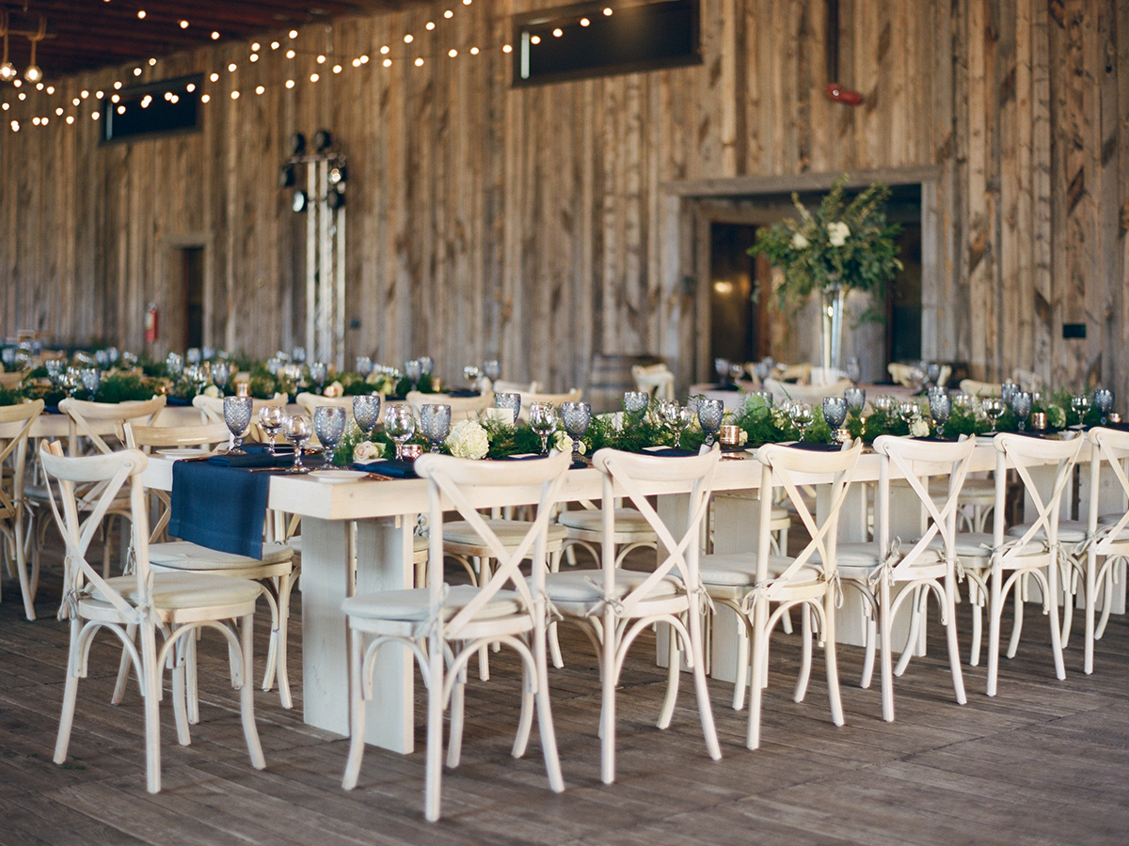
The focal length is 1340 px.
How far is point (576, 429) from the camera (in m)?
4.246
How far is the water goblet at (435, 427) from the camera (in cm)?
391.0
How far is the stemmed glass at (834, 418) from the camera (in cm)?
474.2
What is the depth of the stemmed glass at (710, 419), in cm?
445.3
